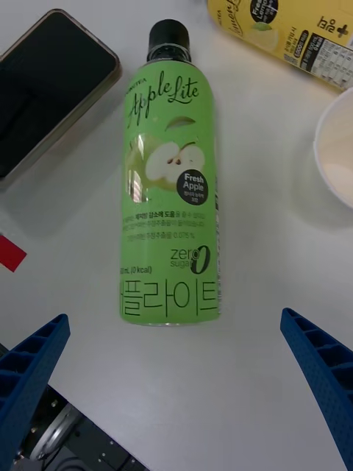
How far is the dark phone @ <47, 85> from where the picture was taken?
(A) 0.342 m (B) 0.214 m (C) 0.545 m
B
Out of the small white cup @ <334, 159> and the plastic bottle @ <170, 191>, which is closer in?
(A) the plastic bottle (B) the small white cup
A
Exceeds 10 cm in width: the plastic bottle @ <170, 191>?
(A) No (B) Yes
A
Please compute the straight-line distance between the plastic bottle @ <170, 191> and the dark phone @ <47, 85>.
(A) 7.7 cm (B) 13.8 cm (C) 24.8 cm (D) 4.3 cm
B
